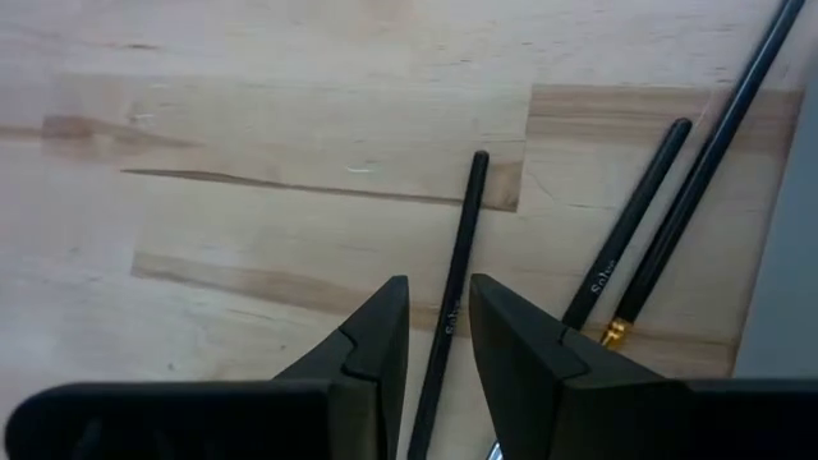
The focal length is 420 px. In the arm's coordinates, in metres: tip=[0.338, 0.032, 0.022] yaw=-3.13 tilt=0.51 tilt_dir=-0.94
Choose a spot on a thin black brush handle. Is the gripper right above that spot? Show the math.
Thin black brush handle: at (447, 320)
Going straight down, the gripper lands at: (469, 291)
Gap right in the picture ≈ -0.007 m
Gap up in the picture ≈ -0.010 m
Picture right, in the arm's axes = (cos(yaw), sin(yaw)) = (cos(-3.13), sin(-3.13)) = (-1.000, -0.012)
Picture up, in the arm's axes = (-sin(yaw), cos(yaw)) = (0.012, -1.000)
Move = gap right × picture right + gap up × picture up = -0.007 × (-1.000, -0.012) + (-0.010) × (0.012, -1.000) = (0.007, 0.010) m
Goal = tip + move = (0.338, 0.032) + (0.007, 0.010) = (0.345, 0.042) m
Length of the move = √(0.007² + 0.010²) = 0.012 m
Lined up (within 0.02 m)? 0.012 < 0.02, so yes
